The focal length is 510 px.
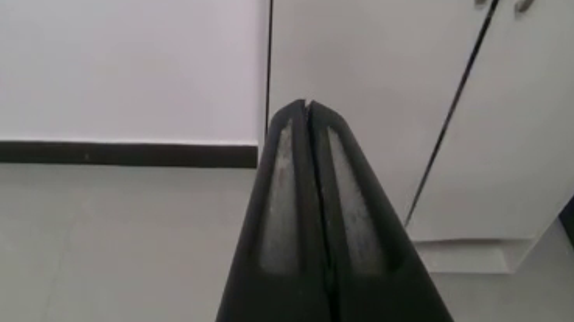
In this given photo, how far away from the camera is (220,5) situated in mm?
990

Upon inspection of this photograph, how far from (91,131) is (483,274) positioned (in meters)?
1.005

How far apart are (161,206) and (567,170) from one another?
87.8 centimetres

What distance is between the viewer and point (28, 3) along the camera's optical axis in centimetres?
97.4

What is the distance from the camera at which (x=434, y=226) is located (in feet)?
3.458

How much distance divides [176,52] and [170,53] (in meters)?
0.015

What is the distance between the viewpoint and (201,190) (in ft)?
4.233

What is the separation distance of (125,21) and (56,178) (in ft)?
1.644

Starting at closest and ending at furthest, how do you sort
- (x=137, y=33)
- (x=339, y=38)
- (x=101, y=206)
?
(x=339, y=38) < (x=137, y=33) < (x=101, y=206)

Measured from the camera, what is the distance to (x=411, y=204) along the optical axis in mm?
988

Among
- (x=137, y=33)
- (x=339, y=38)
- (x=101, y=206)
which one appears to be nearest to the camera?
(x=339, y=38)

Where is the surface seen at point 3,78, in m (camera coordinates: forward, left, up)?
(1.115, 0.641, 0.186)

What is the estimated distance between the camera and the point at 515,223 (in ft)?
3.436

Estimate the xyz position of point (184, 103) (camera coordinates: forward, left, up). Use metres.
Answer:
(1.187, 0.243, 0.136)

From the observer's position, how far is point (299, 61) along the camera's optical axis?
70.1 centimetres

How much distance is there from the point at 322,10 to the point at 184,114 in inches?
25.55

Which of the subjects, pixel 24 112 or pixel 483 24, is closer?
pixel 483 24

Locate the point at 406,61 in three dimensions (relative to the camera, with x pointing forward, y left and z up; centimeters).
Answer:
(71.5, -16.5, 14.0)

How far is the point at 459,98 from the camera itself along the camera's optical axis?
0.781 meters

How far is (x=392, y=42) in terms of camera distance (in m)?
0.688

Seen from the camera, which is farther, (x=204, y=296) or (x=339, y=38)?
(x=204, y=296)

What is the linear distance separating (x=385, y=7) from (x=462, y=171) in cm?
39.4

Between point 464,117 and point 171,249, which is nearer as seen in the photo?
point 464,117
